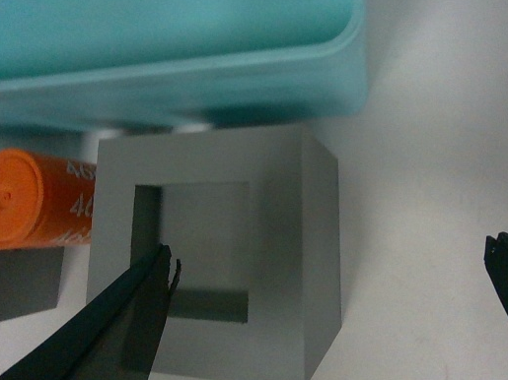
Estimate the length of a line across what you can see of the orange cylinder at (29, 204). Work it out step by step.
Real size ≈ 4.4 cm
Opposite edges: (27, 247), (33, 153)
Apparent size = sqrt((33 - 27)^2 + (247 - 153)^2) = 94 px
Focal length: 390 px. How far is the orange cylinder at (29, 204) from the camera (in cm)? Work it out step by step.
Distance = focal length * real size / apparent size = 390 * 4.4 / 94 = 18.3 cm
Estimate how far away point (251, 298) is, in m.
0.139
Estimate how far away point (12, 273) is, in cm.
22.4
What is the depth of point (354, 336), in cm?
20.3
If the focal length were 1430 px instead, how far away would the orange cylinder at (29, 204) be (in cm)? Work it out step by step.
Distance = focal length * real size / apparent size = 1430 * 4.4 / 94 = 66.9 cm
